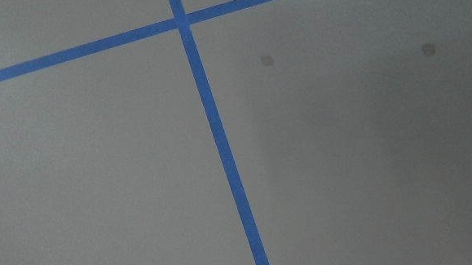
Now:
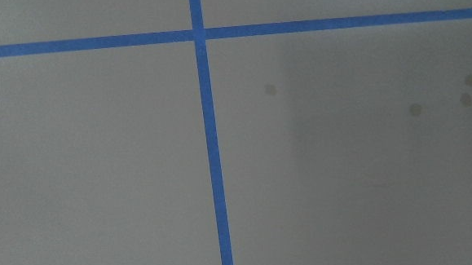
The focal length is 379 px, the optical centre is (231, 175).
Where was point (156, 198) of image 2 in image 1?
[168, 198]
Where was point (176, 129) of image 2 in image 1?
[176, 121]
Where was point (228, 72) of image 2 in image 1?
[219, 53]
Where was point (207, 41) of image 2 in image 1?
[191, 26]
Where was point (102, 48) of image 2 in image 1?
[86, 55]
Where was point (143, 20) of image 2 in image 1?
[122, 19]
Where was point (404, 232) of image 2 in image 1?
[449, 183]
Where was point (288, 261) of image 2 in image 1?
[325, 239]
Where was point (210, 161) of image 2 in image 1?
[219, 148]
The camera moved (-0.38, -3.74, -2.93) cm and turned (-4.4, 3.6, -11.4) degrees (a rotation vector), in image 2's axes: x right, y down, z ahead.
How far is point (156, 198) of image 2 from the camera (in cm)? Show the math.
Match in image 1: (168, 198)
Lens distortion: small
Without the rotation = (168, 198) rotated by (4.4, -3.6, 11.4) degrees = (143, 154)
Disparity in y = 154 - 198 = -44 px
Pixels from centre = 154 - 175 = -21 px
Depth = (focal length × move down - pixels from centre × move ahead) / disparity = (379 × (-3.74) - (-21) × (-2.93)) / (-44) = (-1417.46 - 61.53) / (-44) = -1478.99 / (-44) = 33.6 cm
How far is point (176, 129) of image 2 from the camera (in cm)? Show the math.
Match in image 1: (176, 121)
Lens distortion: small
Without the rotation = (176, 121) rotated by (4.4, -3.6, 11.4) degrees = (166, 78)
Disparity in y = 78 - 129 = -51 px
Pixels from centre = 78 - 175 = -97 px
Depth = (focal length × move down - pixels from centre × move ahead) / disparity = (379 × (-3.74) - (-97) × (-2.93)) / (-51) = (-1417.46 - 284.21) / (-51) = -1701.67 / (-51) = 33.4 cm
